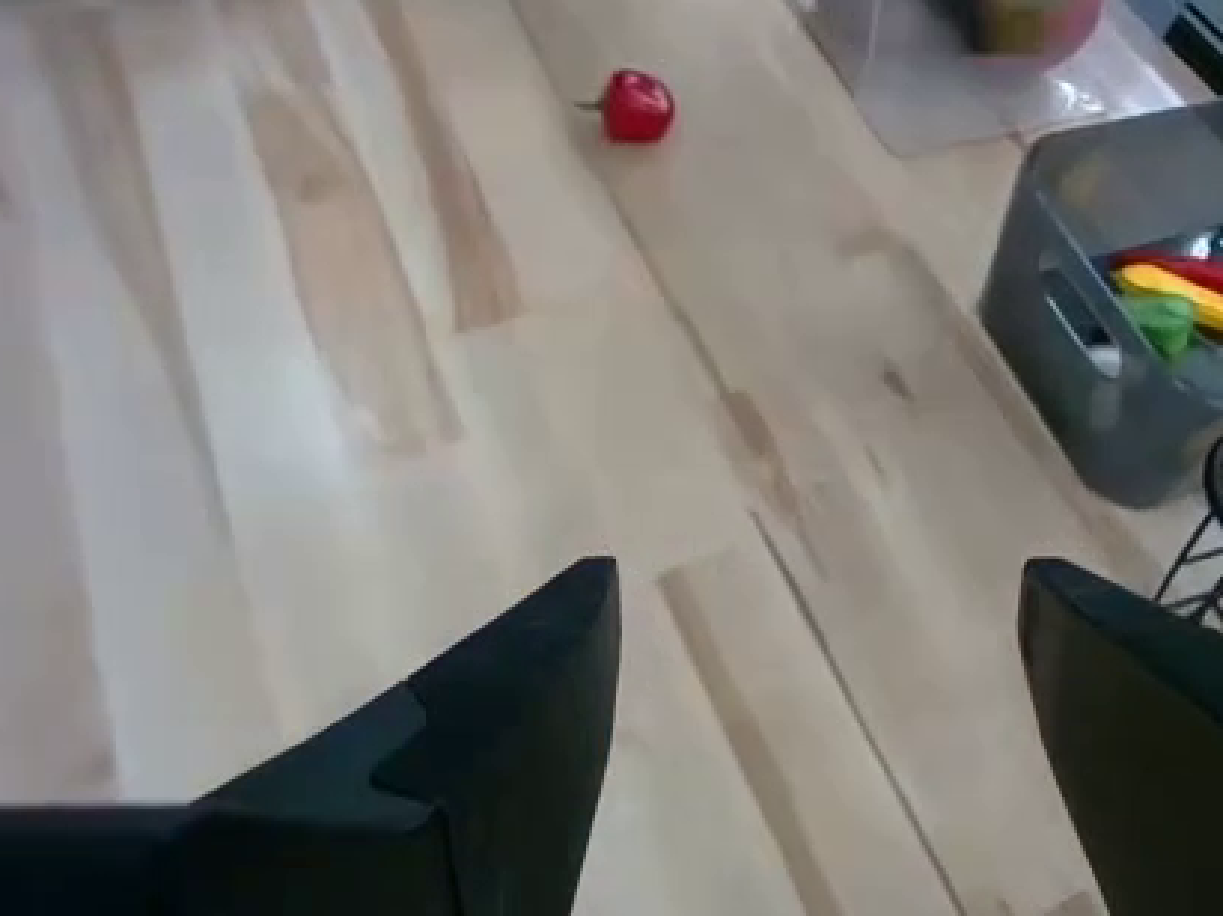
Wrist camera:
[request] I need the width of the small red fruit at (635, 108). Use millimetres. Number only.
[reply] 35
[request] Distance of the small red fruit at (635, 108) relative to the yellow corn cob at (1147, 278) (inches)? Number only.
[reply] 9.7
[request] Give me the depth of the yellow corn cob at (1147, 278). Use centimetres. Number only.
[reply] 43.3
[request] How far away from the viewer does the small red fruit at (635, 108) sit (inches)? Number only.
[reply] 17.7
